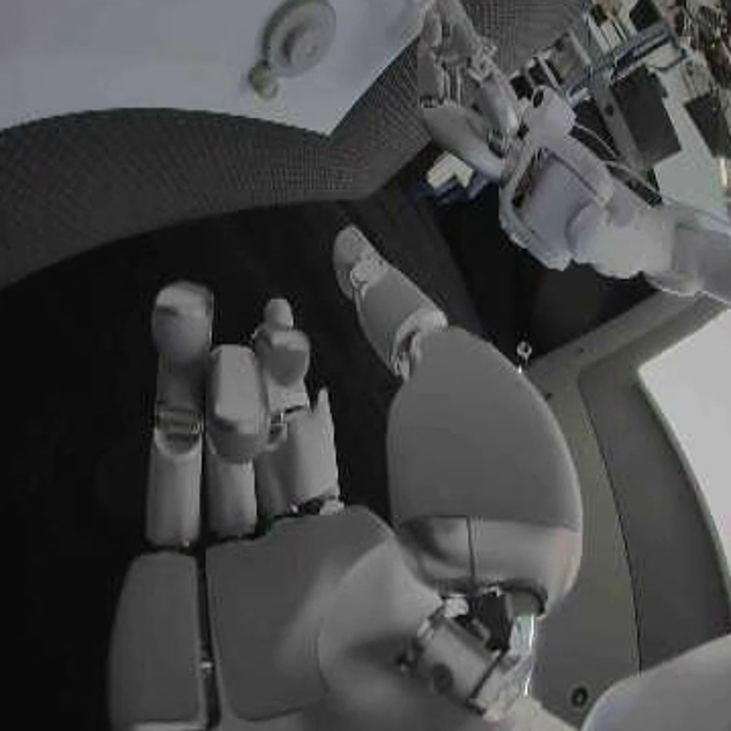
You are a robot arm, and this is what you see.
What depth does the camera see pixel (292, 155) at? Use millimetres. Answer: Roughly 308 mm.
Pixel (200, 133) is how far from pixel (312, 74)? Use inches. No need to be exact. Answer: Roughly 4 in.
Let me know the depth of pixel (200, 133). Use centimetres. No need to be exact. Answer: Roughly 17 cm.
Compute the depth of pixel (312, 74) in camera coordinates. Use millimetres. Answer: Roughly 197 mm.
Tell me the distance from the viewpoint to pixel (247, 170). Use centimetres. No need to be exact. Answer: Roughly 27 cm.
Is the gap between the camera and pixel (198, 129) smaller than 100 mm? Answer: No.
